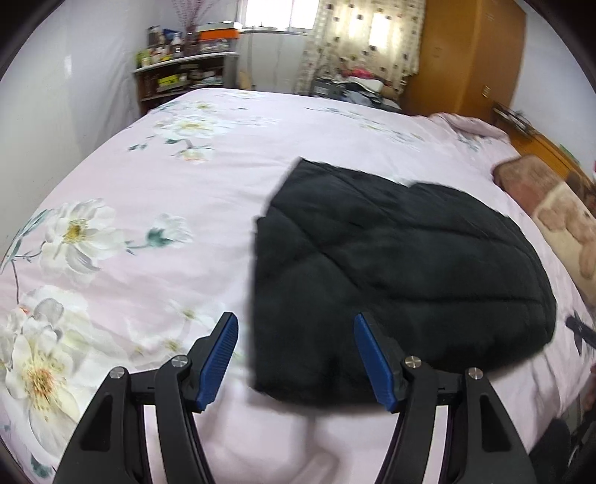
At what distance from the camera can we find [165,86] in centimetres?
109.9

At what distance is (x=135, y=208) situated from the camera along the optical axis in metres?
0.260

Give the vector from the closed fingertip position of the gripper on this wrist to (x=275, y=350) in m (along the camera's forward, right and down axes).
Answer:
(0.031, -0.013, 0.036)

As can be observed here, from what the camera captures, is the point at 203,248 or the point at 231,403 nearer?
the point at 231,403

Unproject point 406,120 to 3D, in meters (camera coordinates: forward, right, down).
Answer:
(0.907, 0.566, -0.679)

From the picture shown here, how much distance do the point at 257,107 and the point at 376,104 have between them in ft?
3.701

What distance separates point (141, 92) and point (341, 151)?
5.389 feet

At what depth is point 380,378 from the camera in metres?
0.073

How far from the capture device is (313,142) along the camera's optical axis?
1.629 feet

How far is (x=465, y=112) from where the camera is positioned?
93.9cm

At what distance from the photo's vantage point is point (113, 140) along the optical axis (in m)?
0.367

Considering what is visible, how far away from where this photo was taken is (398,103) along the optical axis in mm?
1459

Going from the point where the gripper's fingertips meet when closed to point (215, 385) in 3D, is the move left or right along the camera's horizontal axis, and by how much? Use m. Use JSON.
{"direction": "left", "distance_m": 0.031}

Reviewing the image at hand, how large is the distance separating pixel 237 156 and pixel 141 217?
0.223m

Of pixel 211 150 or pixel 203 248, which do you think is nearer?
pixel 203 248

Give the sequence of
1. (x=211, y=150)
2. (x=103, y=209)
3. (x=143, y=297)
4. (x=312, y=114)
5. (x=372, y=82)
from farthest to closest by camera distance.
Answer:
(x=372, y=82), (x=312, y=114), (x=211, y=150), (x=103, y=209), (x=143, y=297)

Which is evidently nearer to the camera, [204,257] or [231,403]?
[231,403]

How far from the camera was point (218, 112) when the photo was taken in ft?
1.871

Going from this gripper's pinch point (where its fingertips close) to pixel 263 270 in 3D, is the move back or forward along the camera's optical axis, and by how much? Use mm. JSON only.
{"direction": "forward", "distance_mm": 73}

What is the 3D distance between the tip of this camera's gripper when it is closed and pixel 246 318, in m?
0.091

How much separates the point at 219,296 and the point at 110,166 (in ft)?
1.151

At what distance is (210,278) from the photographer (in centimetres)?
22.8

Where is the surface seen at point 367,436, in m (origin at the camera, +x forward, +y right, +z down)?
(0.143, 0.063, 0.155)

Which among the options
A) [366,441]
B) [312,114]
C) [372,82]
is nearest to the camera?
[366,441]

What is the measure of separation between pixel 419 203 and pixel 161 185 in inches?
14.30

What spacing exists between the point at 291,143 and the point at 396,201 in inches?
12.91

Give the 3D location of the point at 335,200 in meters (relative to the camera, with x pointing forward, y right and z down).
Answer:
(0.222, 0.041, -0.056)
